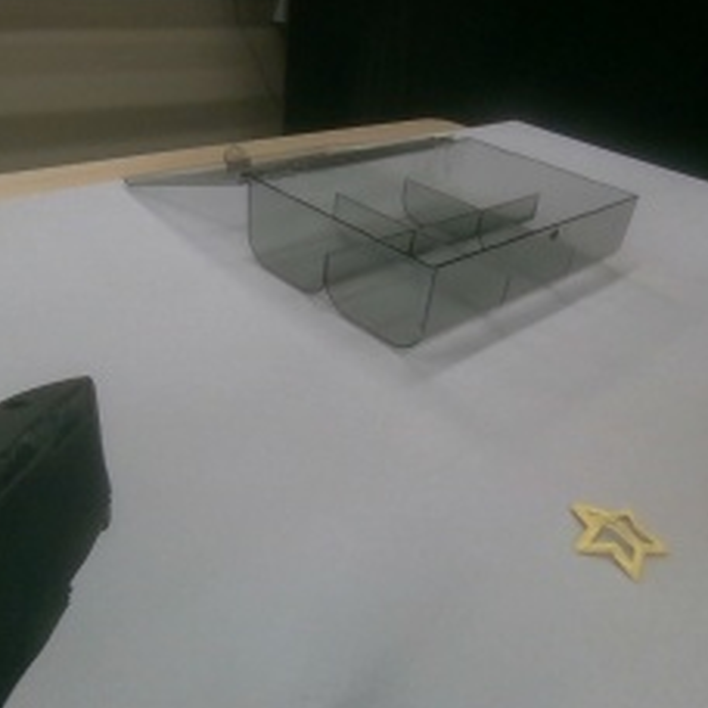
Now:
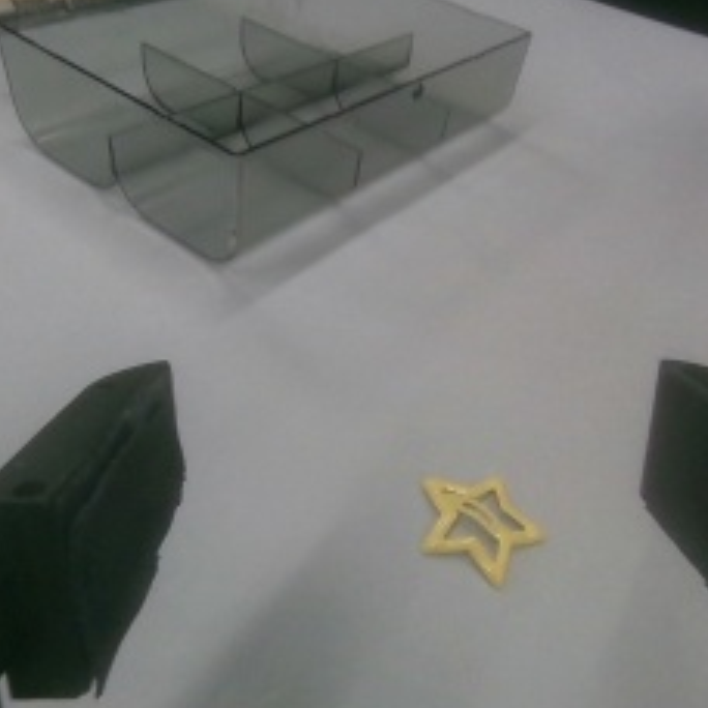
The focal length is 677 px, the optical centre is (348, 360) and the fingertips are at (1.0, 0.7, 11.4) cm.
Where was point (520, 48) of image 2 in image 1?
[629, 206]
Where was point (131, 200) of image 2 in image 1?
[335, 301]
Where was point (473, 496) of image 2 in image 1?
[612, 517]
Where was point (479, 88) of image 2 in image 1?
[597, 235]
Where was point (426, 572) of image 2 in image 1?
[576, 565]
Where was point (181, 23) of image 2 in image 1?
[363, 181]
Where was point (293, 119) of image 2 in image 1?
[456, 249]
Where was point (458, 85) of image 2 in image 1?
[582, 232]
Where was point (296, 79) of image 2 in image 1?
[449, 224]
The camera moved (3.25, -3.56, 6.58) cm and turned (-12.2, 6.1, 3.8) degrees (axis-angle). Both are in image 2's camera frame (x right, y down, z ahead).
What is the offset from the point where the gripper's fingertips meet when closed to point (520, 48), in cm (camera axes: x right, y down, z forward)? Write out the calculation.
Match in image 1: (629, 206)
Lens distortion: small
Corrected for the turn = (629, 206) rotated by (12.2, -6.1, -3.8) degrees = (550, 36)
Disparity in x = 550 − 520 = 30 px
Pixels from centre = 550 − 348 = 202 px
Depth = (focal length × move right − pixels from centre × move ahead) ÷ disparity = (677 × 3.25 − 202 × 6.58) ÷ 30 = (2200.25 − 1329.16) ÷ 30 = 871.09 ÷ 30 = 29.0 cm
Right of the camera = (x − centre x) × depth ÷ focal length = (520 − 348) × 29.0 ÷ 677 = 7.4 cm
Down from the camera = (y − centre y) × depth ÷ focal length = (48 − 360) × 29.0 ÷ 677 = -13.4 cm
Offset = (right, down, depth) − fingertips = (7.4, -13.4, 29.0) − (1.0, 0.7, 11.4) = (6.4, -14.1, 17.6) cm
Is that point where the fingertips would close? no
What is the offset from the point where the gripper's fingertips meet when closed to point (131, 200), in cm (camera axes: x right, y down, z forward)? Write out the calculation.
Match in image 1: (335, 301)
Lens distortion: small
Corrected for the turn = (335, 301) rotated by (12.2, -6.1, -3.8) degrees = (251, 153)
Disparity in x = 251 − 131 = 120 px
Pixels from centre = 251 − 348 = -97 px
Depth = (focal length × move right − pixels from centre × move ahead) ÷ disparity = (677 × 3.25 − (-97) × 6.58) ÷ 120 = (2200.25 − (-638.26)) ÷ 120 = 2838.51 ÷ 120 = 23.7 cm
Right of the camera = (x − centre x) × depth ÷ focal length = (131 − 348) × 23.7 ÷ 677 = -7.6 cm
Down from the camera = (y − centre y) × depth ÷ focal length = (200 − 360) × 23.7 ÷ 677 = -5.6 cm
Offset = (right, down, depth) − fingertips = (-7.6, -5.6, 23.7) − (1.0, 0.7, 11.4) = (-8.6, -6.3, 12.3) cm
Is that point where the fingertips would close? no
